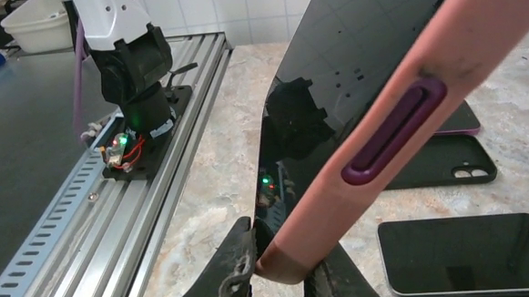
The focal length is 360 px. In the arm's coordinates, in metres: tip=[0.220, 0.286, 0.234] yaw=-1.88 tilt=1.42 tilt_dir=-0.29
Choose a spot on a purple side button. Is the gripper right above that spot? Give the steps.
Purple side button: at (396, 134)
Going straight down, the gripper lands at: (280, 236)
Offset right in the picture ~ 0.022 m
Offset up in the picture ~ -0.017 m (as if seen from straight overhead; perspective puts the point's pixel above the landing spot)
Picture right, in the arm's axes = (cos(yaw), sin(yaw)) = (cos(-1.88), sin(-1.88)) = (-0.304, -0.953)
Picture up, in the arm's axes = (-sin(yaw), cos(yaw)) = (0.953, -0.304)
Move = offset right * picture right + offset up * picture up = 0.022 * (-0.304, -0.953) + (-0.017) * (0.953, -0.304) = (-0.023, -0.016) m
Target = tip + move = (0.220, 0.286) + (-0.023, -0.016) = (0.197, 0.270) m
Length of the move = sqrt((-0.023)**2 + (-0.016)**2) = 0.028 m
Lined up (within 0.02 m)? 0.028 >= 0.02, so no
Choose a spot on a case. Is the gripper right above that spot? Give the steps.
Case: at (405, 115)
Going straight down, the gripper lands at: (280, 236)
Offset right in the picture ~ 0.023 m
Offset up in the picture ~ -0.017 m (as if seen from straight overhead; perspective puts the point's pixel above the landing spot)
Picture right, in the arm's axes = (cos(yaw), sin(yaw)) = (cos(-1.88), sin(-1.88)) = (-0.304, -0.953)
Picture up, in the arm's axes = (-sin(yaw), cos(yaw)) = (0.953, -0.304)
Move = offset right * picture right + offset up * picture up = 0.023 * (-0.304, -0.953) + (-0.017) * (0.953, -0.304) = (-0.023, -0.017) m
Target = tip + move = (0.220, 0.286) + (-0.023, -0.017) = (0.197, 0.269) m
Length of the move = sqrt((-0.023)**2 + (-0.017)**2) = 0.029 m
Lined up (within 0.02 m)? 0.029 >= 0.02, so no
